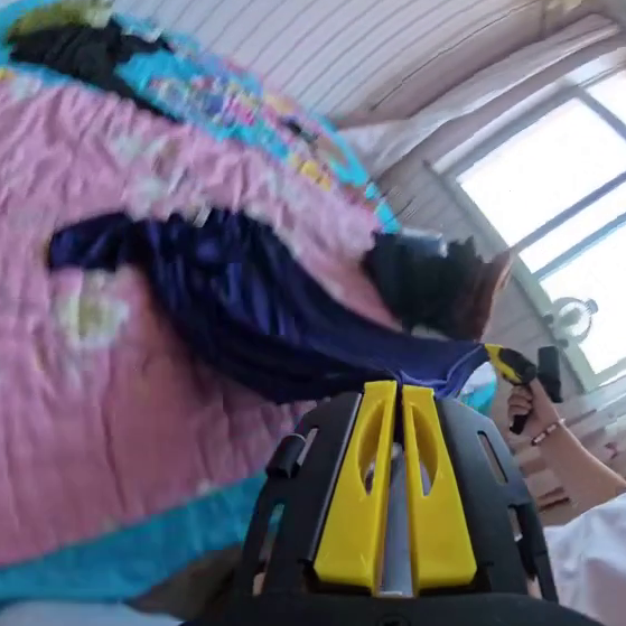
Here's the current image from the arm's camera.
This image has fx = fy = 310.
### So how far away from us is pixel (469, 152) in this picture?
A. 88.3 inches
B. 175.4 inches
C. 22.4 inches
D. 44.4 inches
A.

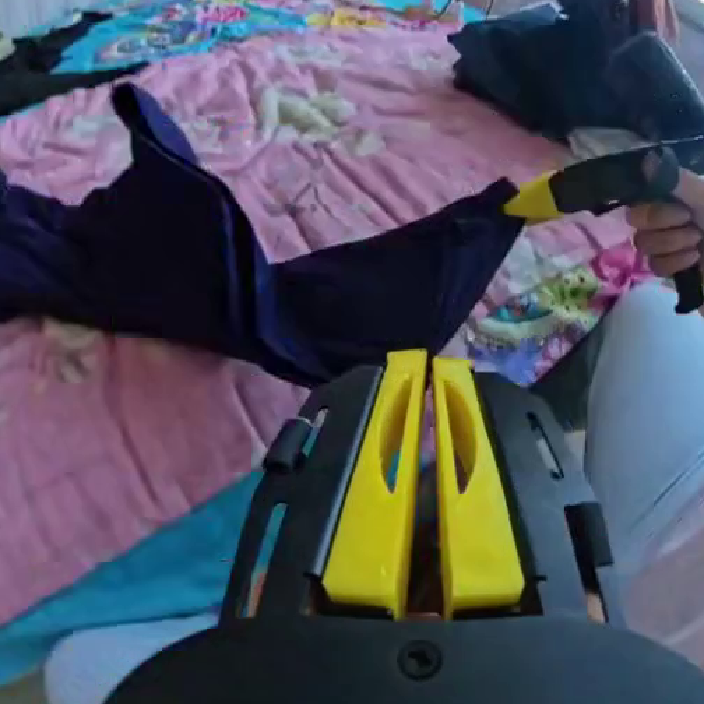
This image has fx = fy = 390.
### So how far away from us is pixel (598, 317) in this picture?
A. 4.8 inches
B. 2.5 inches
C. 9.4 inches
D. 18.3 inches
D.

